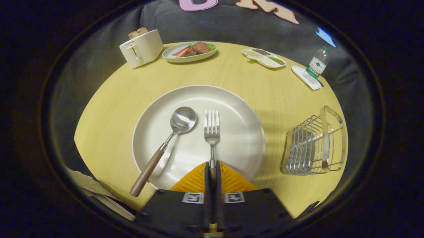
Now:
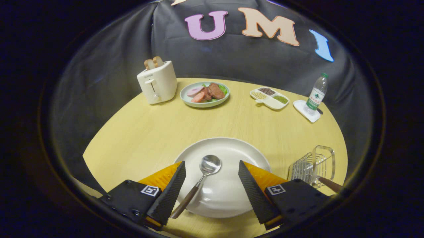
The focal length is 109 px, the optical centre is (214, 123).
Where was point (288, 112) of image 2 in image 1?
[285, 73]
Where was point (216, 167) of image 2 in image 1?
[190, 122]
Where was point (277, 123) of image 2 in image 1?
[271, 80]
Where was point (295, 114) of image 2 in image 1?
[294, 77]
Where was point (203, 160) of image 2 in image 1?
[174, 113]
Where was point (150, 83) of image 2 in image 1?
[131, 48]
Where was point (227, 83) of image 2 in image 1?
[217, 43]
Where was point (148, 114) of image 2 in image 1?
[130, 77]
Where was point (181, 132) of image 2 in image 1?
[157, 87]
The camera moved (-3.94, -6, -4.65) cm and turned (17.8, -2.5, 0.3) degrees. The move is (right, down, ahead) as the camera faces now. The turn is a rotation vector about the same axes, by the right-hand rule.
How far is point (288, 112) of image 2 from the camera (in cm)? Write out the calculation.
Match in image 1: (285, 73)
Lens distortion: too large to triangulate
Estimated depth ≈ 37.9 cm
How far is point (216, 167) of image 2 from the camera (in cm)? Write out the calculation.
Match in image 1: (190, 122)
Lens distortion: too large to triangulate
Estimated depth ≈ 22.8 cm
